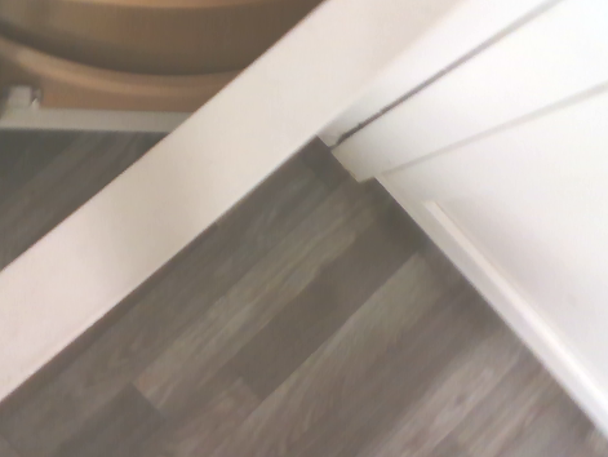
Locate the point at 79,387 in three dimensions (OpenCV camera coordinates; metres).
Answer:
(-0.271, 0.193, 0.946)

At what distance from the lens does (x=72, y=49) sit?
32.80 inches

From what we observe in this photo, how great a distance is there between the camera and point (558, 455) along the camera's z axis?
3.418ft

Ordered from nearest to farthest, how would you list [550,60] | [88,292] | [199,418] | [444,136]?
[88,292] → [550,60] → [444,136] → [199,418]

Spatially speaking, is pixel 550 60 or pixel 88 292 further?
pixel 550 60

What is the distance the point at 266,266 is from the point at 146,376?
0.652 ft

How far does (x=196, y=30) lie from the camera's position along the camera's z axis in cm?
84.3

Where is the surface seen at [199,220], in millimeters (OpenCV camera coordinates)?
(-21, -2, 159)

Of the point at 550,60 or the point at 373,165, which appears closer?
the point at 550,60

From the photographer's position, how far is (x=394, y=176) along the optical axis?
0.917 metres

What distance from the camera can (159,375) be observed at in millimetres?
961

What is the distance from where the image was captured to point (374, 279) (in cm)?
100.7

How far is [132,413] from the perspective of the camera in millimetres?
956

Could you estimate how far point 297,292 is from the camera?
3.251 feet

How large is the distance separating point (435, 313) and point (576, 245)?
36.0 cm

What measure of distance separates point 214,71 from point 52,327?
736 millimetres

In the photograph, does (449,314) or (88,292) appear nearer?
(88,292)

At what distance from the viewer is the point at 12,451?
3.057ft

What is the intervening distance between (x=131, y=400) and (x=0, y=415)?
0.500ft

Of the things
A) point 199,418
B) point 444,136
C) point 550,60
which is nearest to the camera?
point 550,60

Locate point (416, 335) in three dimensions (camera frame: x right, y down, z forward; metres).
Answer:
(0.143, 0.136, 1.015)

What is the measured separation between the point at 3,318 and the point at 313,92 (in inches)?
3.06

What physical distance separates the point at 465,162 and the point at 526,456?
491mm
